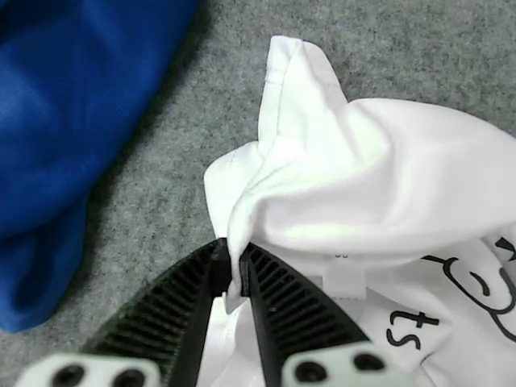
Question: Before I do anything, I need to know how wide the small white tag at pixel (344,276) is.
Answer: About 1.6 cm

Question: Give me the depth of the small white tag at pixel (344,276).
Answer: About 14.3 cm

